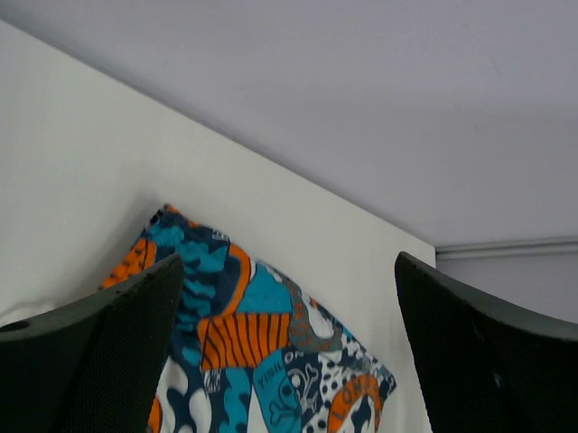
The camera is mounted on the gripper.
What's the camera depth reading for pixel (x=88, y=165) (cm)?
Depth: 29.0 cm.
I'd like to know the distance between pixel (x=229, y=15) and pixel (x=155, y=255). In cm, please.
I get 19.4 cm.
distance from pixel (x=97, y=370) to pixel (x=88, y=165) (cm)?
approx 25.1 cm
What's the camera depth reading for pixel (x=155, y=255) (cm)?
The camera is 29.6 cm from pixel (x=155, y=255).
